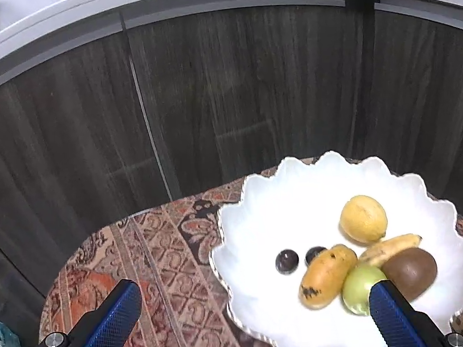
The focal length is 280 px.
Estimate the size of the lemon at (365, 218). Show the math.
Actual span ≈ 5.3 cm
Edge pixels: (348, 236), (380, 204)
Span in the image = √((380 − 348)² + (236 − 204)²) = 45 px
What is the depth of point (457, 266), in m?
0.236
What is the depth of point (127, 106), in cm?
37.9
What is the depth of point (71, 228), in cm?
44.7
